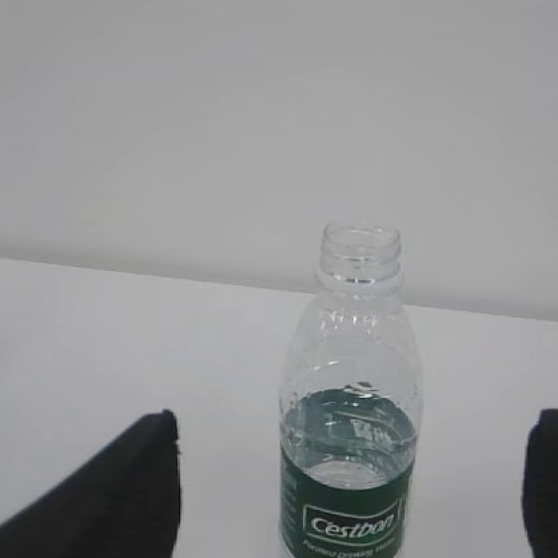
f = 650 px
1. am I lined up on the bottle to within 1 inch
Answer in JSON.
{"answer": false}
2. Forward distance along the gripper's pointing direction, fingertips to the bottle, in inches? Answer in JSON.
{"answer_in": 4.3}
